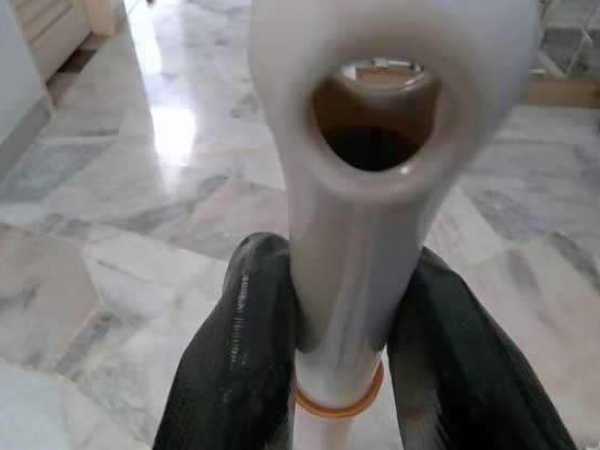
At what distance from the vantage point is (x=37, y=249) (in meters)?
1.06

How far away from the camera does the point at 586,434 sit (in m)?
0.80

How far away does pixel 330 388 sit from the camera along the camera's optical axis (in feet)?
0.32

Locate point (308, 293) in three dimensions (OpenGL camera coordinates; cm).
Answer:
(0.1, -1.2, -7.6)

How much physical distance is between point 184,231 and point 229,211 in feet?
0.42

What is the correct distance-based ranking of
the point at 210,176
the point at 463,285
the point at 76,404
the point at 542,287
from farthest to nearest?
1. the point at 210,176
2. the point at 542,287
3. the point at 76,404
4. the point at 463,285

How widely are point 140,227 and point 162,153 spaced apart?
323mm

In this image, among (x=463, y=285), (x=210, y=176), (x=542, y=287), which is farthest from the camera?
(x=210, y=176)

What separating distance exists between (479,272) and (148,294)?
76.4 cm

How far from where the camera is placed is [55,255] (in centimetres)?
105.3

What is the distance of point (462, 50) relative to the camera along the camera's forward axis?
2.46 inches

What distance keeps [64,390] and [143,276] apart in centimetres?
28.0

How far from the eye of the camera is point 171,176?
1286 millimetres

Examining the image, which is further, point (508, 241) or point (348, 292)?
point (508, 241)

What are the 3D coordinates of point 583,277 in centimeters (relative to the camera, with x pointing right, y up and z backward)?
(68.0, -12.7, -105.7)

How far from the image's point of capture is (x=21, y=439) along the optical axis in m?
0.76

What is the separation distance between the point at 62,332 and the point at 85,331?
0.147ft

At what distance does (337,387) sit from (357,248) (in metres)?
0.05

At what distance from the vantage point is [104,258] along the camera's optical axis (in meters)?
1.05

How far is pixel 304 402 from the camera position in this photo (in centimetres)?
10.3

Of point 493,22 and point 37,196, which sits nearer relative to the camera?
point 493,22

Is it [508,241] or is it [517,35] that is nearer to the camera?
[517,35]

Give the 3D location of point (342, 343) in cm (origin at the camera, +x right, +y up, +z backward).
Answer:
(0.8, -2.2, -8.3)
